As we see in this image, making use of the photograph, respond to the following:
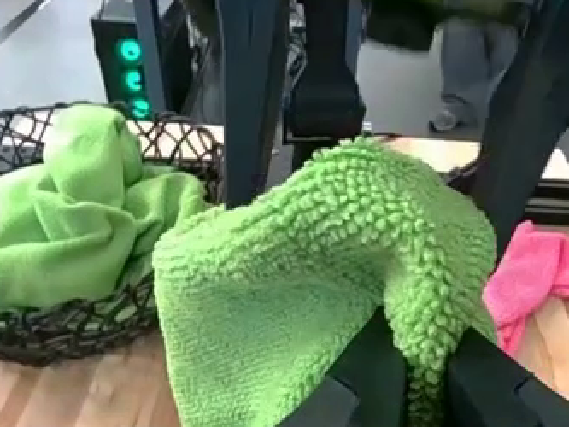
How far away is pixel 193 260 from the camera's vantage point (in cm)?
11.5

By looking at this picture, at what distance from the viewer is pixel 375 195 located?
92 mm

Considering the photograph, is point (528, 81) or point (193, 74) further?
point (193, 74)

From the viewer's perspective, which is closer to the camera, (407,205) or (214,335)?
(407,205)

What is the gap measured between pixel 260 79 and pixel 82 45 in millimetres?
3353

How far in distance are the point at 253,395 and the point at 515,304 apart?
47.2 centimetres

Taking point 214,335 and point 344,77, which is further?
point 344,77

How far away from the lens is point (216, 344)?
0.405ft

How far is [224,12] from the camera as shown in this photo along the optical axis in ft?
0.440

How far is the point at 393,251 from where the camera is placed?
0.090 m

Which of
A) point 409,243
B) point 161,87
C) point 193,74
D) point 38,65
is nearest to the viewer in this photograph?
point 409,243

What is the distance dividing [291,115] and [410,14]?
1.348 ft

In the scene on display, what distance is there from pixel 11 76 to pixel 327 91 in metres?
2.750

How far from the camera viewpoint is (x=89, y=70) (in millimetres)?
2960

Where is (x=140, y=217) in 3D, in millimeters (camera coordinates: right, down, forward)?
(-129, 5, 531)

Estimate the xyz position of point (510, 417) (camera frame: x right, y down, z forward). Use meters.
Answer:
(0.026, 0.024, 0.060)

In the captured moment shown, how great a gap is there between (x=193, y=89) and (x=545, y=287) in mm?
2037

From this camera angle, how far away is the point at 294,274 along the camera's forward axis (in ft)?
0.338

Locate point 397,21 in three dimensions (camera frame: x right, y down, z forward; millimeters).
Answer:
(35, -59, 168)

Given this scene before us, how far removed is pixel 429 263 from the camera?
0.283 feet

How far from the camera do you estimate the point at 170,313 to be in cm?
12.5

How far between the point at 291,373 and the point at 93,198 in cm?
43.7

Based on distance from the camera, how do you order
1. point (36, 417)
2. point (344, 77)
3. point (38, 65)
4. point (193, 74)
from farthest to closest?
point (38, 65)
point (193, 74)
point (344, 77)
point (36, 417)
